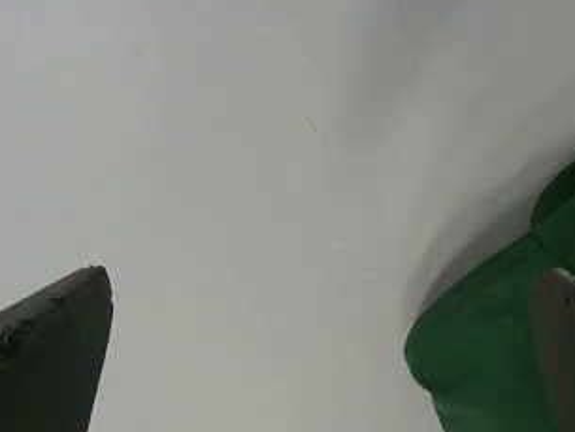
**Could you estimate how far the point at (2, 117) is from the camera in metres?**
0.37

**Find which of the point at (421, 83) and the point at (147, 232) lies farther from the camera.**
point at (147, 232)

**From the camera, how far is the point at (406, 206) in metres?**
0.33

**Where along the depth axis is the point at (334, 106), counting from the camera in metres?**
0.33

